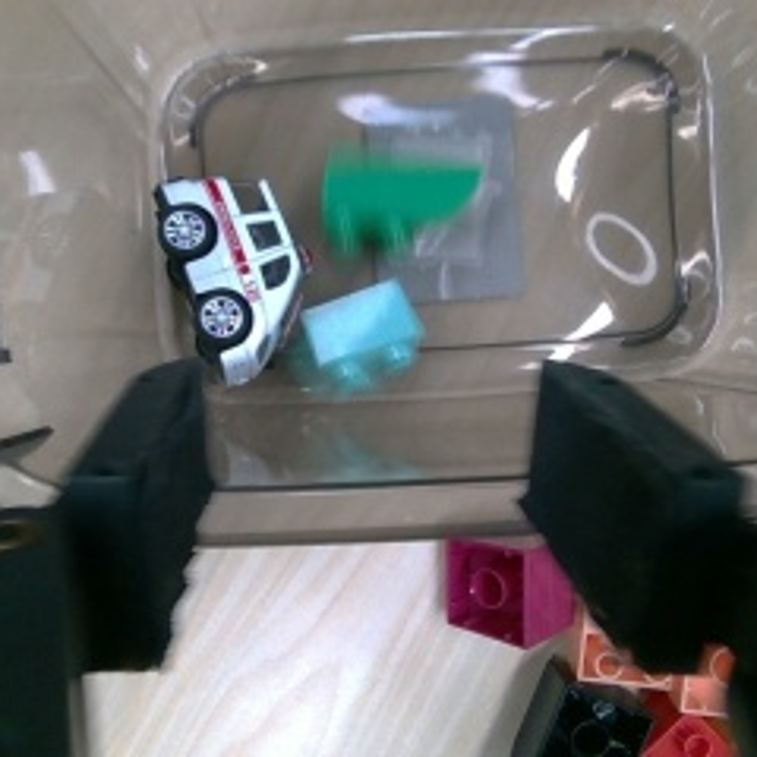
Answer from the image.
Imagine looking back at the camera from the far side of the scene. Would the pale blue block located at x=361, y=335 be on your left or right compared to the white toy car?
left
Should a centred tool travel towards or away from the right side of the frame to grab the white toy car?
away from
